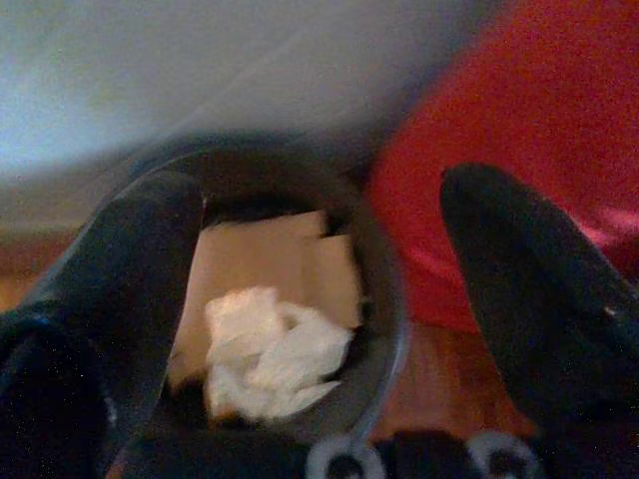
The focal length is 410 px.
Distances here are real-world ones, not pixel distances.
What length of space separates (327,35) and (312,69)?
33mm

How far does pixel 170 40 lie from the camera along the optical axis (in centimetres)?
22.3

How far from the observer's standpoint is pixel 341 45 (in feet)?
0.842

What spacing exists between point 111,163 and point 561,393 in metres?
0.389

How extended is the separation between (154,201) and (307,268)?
0.321 m

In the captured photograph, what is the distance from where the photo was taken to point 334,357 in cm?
38.9

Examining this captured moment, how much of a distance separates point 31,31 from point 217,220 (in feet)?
0.793

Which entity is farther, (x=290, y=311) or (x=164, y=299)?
(x=290, y=311)

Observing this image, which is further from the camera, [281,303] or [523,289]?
[281,303]

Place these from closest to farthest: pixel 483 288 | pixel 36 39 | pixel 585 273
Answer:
pixel 585 273, pixel 483 288, pixel 36 39

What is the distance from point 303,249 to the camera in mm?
392

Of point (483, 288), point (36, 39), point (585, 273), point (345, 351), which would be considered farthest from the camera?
point (345, 351)

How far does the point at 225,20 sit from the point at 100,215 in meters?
0.186

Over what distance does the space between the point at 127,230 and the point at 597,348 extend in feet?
0.239

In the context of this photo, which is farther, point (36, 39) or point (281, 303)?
point (281, 303)

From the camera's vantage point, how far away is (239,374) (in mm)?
411

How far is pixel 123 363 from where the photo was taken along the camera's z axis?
61mm

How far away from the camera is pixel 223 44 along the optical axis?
0.235 metres

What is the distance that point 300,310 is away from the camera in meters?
0.400

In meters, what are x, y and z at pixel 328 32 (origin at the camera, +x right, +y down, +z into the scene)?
(0.008, -0.125, 0.243)

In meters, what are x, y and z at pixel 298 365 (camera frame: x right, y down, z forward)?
(-0.017, 0.127, 0.401)

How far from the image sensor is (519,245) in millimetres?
67

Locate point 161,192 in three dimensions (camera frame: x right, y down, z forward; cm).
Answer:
(-3.0, -0.9, 7.9)
